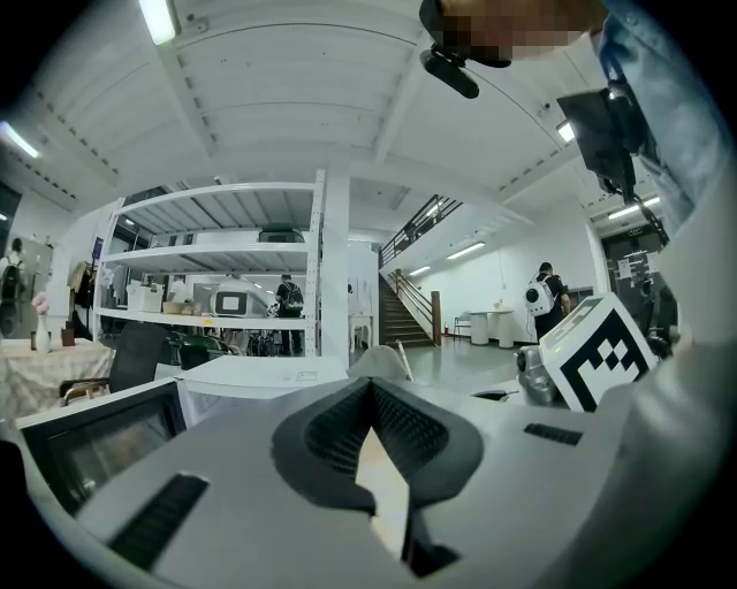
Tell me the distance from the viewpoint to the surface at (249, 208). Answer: 1.09 meters
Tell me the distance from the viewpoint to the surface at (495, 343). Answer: 3.21 meters
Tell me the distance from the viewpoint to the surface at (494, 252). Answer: 3.41 meters
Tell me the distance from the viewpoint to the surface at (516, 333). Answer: 2.79 meters
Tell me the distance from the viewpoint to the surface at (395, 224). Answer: 5.04 meters
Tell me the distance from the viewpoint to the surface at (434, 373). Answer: 2.00 meters
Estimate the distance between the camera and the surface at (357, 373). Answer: 1.27 meters
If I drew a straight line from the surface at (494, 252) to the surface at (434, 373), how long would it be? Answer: 3.17 meters
